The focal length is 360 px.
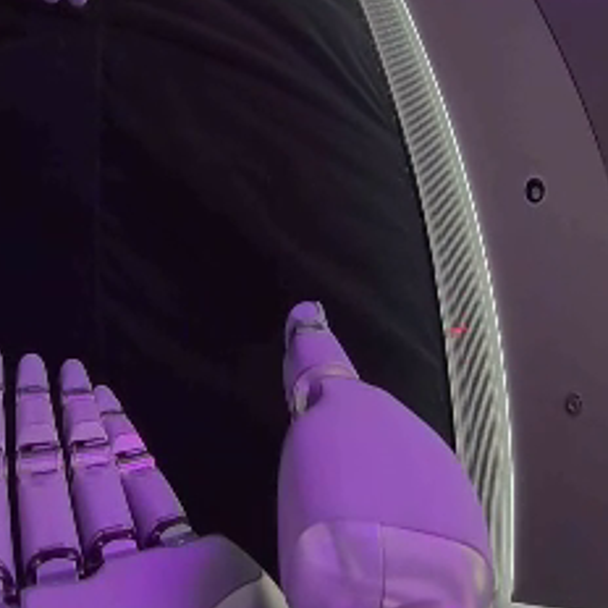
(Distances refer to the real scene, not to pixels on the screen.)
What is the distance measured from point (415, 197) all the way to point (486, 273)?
0.380 metres

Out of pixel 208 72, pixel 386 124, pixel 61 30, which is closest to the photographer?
pixel 61 30

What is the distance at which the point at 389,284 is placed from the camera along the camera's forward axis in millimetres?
1203

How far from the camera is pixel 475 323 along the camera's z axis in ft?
4.546

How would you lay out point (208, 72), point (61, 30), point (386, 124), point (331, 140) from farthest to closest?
point (386, 124), point (331, 140), point (208, 72), point (61, 30)

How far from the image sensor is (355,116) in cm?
130.1

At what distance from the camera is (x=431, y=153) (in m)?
1.495

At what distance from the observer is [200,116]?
2.564 ft

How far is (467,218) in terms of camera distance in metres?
1.422

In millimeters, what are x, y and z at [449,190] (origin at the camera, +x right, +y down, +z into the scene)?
(623, -379, 1451)

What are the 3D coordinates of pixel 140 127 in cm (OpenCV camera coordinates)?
(-32.9, -31.0, 66.0)

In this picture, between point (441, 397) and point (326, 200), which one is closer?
point (326, 200)

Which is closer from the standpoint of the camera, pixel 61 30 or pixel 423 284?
pixel 61 30

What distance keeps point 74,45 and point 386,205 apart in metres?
1.069

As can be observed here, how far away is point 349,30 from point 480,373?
4.255ft

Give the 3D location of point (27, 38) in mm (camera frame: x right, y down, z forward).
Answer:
(-536, -475, 509)

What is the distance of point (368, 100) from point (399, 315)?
2.373ft

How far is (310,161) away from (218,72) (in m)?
0.335

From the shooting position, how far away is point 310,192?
1002 mm

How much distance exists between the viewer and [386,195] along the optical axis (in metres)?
1.321

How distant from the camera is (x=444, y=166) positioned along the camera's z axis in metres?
1.463

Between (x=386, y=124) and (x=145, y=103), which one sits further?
(x=386, y=124)

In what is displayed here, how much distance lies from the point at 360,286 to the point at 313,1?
3.341ft
